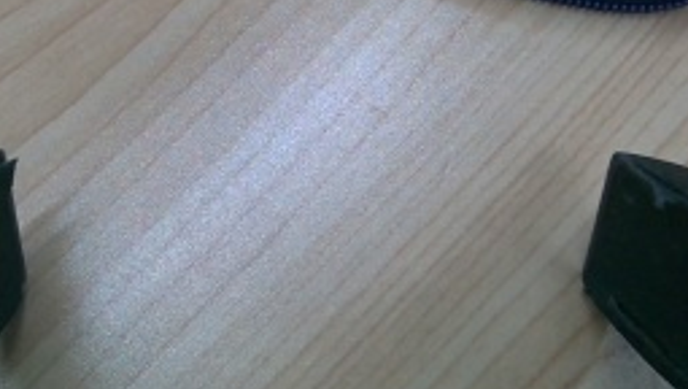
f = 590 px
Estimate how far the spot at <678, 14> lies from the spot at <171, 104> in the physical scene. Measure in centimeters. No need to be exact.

11 cm

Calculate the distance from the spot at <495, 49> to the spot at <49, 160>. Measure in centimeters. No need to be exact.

9 cm

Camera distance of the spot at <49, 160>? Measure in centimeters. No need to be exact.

10 cm

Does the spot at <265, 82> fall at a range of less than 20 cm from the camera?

yes

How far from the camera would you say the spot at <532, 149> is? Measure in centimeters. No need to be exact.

11 cm

